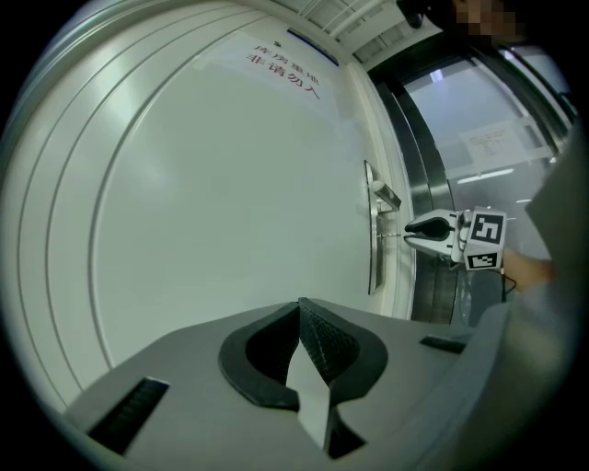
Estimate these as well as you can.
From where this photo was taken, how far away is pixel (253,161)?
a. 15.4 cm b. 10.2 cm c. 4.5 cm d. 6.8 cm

a. 15.4 cm

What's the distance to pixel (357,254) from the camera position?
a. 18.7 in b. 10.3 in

b. 10.3 in

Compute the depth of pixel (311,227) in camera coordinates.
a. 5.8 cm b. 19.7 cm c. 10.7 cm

b. 19.7 cm

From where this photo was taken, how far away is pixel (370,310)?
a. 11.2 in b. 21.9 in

a. 11.2 in

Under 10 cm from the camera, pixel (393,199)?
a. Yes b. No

b. No

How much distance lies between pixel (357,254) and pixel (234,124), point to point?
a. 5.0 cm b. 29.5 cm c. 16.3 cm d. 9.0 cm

b. 29.5 cm

